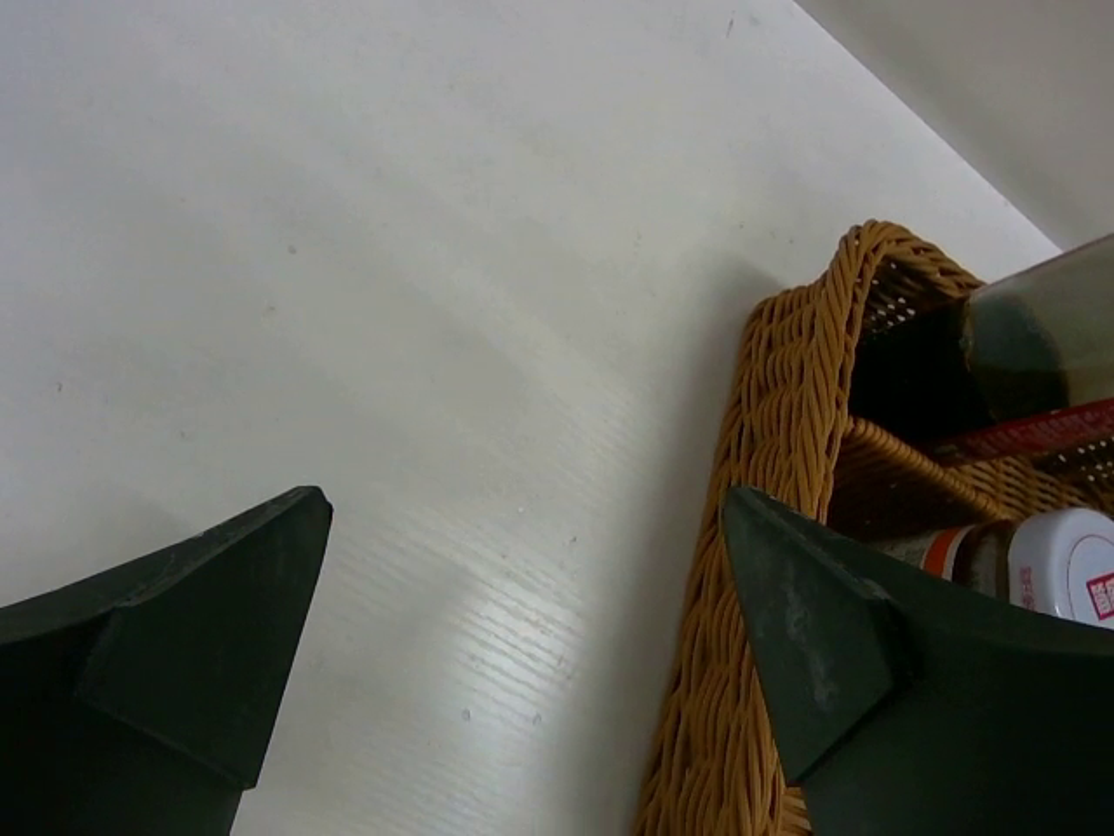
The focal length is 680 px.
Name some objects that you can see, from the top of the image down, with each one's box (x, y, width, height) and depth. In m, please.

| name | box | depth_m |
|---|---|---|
| brown wicker basket | [635, 221, 479, 615] | 0.241 |
| dark glass bottle | [851, 235, 263, 225] | 0.222 |
| jar with white lid | [872, 509, 242, 120] | 0.191 |

